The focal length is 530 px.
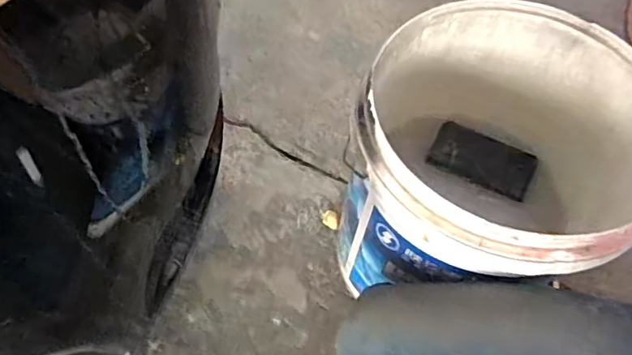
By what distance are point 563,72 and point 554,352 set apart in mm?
345

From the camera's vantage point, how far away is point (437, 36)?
2.192 ft

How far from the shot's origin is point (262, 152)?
37.67 inches

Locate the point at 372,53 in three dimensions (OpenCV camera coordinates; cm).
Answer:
(10.9, -24.6, 111.0)

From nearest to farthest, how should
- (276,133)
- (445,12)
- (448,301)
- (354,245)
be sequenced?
(448,301) < (445,12) < (354,245) < (276,133)

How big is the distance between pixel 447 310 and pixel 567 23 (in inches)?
13.91

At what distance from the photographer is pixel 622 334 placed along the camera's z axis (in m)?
0.503

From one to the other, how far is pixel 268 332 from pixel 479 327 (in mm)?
362

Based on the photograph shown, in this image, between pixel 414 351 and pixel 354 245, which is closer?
pixel 414 351

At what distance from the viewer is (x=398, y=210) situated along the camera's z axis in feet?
1.745

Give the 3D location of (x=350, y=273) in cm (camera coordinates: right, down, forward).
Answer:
(4.9, 14.3, 78.7)

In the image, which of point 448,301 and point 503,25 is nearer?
point 448,301

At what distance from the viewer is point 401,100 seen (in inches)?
30.43

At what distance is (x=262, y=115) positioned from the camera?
1.006 m

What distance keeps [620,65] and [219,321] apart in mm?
606

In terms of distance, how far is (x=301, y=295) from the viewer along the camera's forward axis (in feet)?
2.715

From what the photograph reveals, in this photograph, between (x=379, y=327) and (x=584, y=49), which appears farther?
(x=584, y=49)

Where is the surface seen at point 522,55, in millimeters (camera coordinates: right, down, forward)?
(247, -146, 697)

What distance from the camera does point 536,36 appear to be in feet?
2.211

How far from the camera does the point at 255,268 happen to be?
84.3 cm

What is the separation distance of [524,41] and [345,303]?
1.422 feet

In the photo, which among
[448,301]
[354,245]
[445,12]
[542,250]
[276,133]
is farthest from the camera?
[276,133]

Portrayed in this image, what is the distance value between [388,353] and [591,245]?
20.9cm
